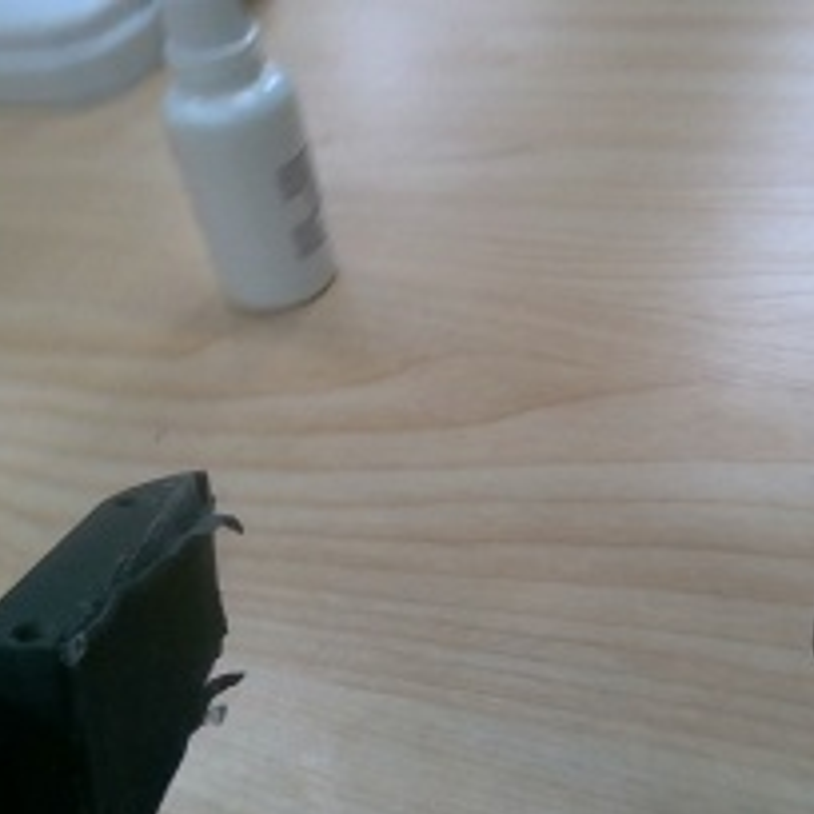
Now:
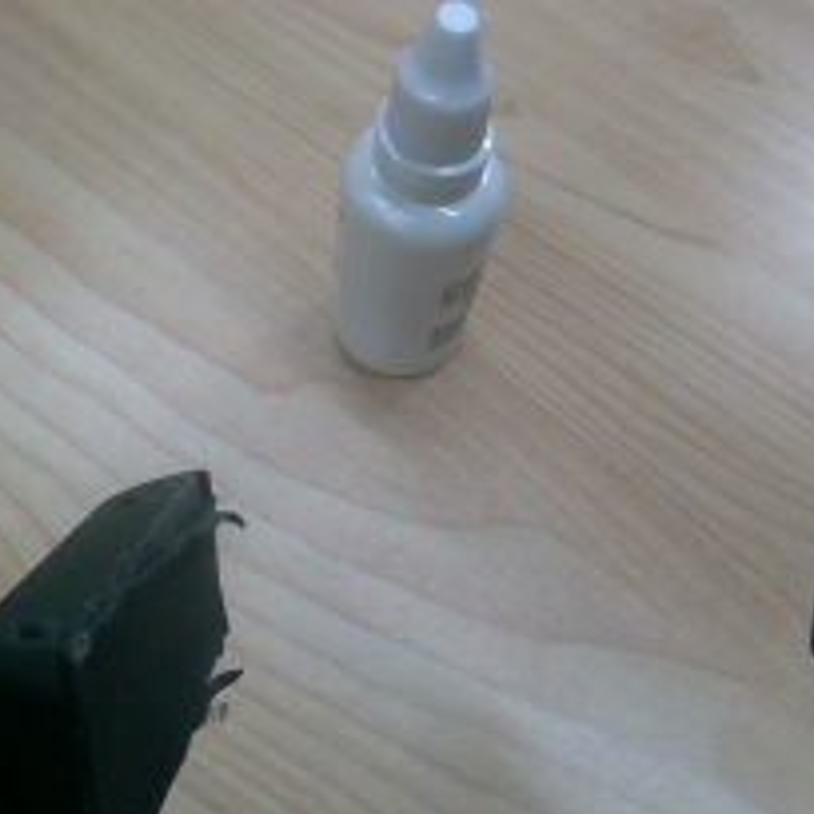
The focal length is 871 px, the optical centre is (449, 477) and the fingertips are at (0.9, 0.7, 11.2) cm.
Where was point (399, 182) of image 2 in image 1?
[200, 85]
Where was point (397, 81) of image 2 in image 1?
out of view
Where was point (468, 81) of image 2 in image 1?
out of view
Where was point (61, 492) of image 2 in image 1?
[23, 477]
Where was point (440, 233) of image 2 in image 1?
[249, 108]
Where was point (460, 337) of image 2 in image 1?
[330, 252]
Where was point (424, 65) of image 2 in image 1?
out of view
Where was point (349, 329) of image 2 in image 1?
[233, 281]
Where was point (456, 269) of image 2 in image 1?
[280, 147]
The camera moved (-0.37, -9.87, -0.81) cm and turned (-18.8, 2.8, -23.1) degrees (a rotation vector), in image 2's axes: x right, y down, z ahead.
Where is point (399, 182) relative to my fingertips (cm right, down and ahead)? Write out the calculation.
Same point in image 1: (200, 85)
Lens distortion: small
Without the rotation = (200, 85) rotated by (18.8, -2.8, 23.1) degrees = (373, -443)
Disparity in y = -443 - 182 = -625 px
Pixels from centre = -443 - 477 = -920 px
Depth = (focal length · move down - pixels from centre · move ahead) / disparity = (871 · (-9.87) - (-920) · (-0.81)) / (-625) = (-8596.77 - 745.2) / (-625) = -9341.97 / (-625) = 14.9 cm
Right of the camera = (x - centre x) · depth / focal length = (399 - 449) · 14.9 / 871 = -0.9 cm
Down from the camera = (y - centre y) · depth / focal length = (182 - 477) · 14.9 / 871 = -5.0 cm
Offset = (right, down, depth) - fingertips = (-0.9, -5.0, 14.9) - (0.9, 0.7, 11.2) = (-1.8, -5.7, 3.7) cm
Would the fingertips close on that exact spot? no
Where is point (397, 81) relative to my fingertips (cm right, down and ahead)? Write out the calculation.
Same point in image 1: out of view, so can't triangulate
Depth ≈ 13.7 cm
Right of the camera = (x - centre x) · depth / focal length = (397 - 449) · 13.7 / 871 = -0.8 cm
Down from the camera = (y - centre y) · depth / focal length = (81 - 477) · 13.7 / 871 = -6.2 cm
Offset = (right, down, depth) - fingertips = (-0.8, -6.2, 13.7) - (0.9, 0.7, 11.2) = (-1.7, -6.9, 2.5) cm
Would the fingertips close on that exact spot? no
